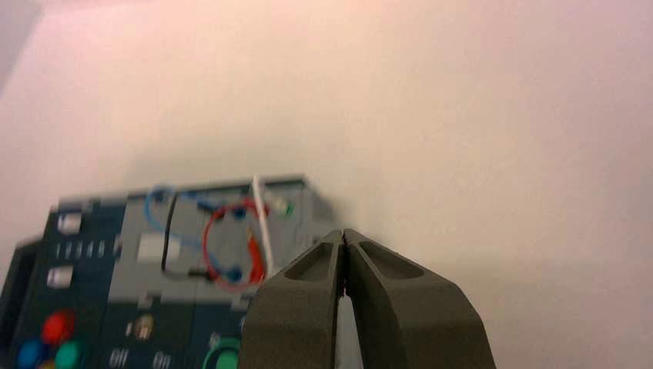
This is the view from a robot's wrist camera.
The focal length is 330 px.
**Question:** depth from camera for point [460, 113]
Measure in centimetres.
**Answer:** 32.8 centimetres

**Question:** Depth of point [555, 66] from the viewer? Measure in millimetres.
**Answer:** 316 millimetres

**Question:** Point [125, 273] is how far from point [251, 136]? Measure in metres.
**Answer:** 0.194 metres

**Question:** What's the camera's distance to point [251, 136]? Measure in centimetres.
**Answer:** 38.4 centimetres

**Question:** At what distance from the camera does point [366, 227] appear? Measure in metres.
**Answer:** 0.322 metres

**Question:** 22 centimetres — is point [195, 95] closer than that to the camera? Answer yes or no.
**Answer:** no

